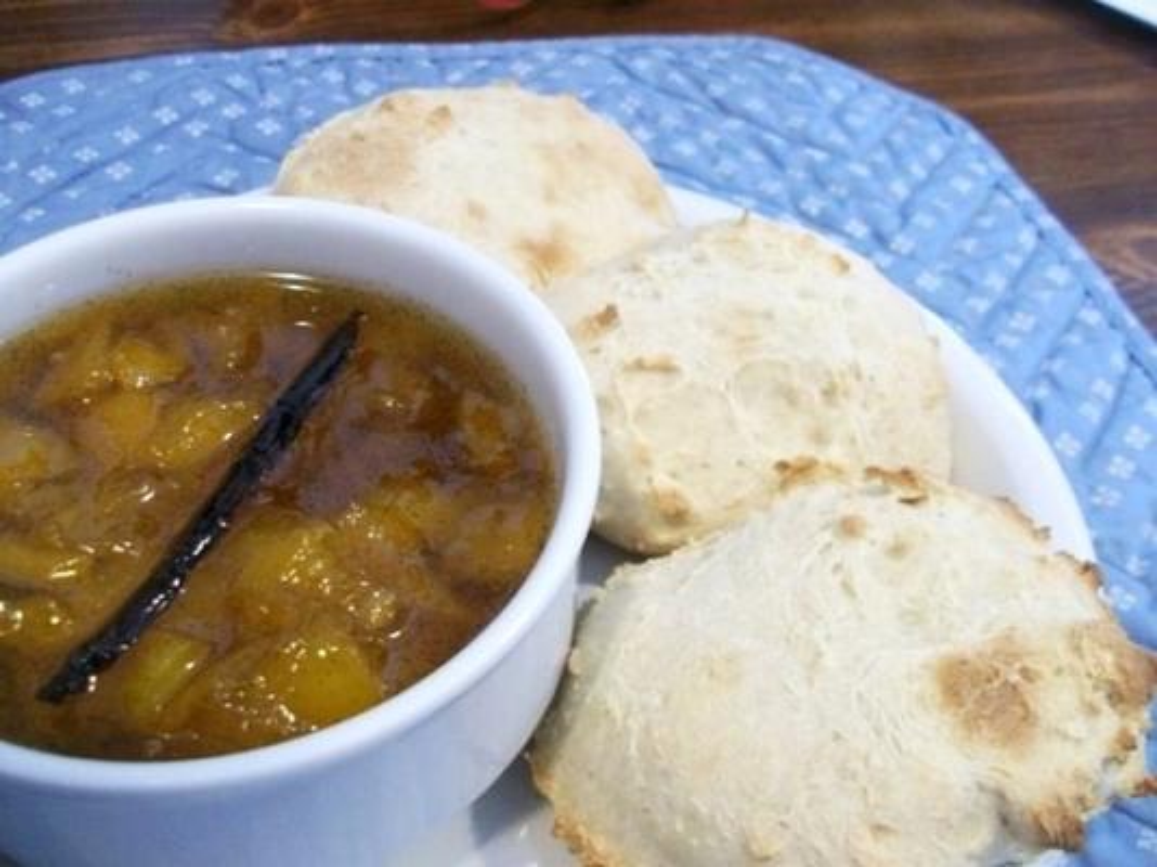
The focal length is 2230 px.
The scone located at (744,373) is how far from the camera?
A: 35.9 inches B: 16.9 inches C: 7.9 inches
Answer: B
Checking: how far is the diced mango piece located at (321,677) from my camera right now?
A: 14.2 inches B: 8.0 inches
Answer: A
How far does the camera sit from the spot at pixel (846,625)?
A: 15.2 inches B: 8.3 inches
Answer: A
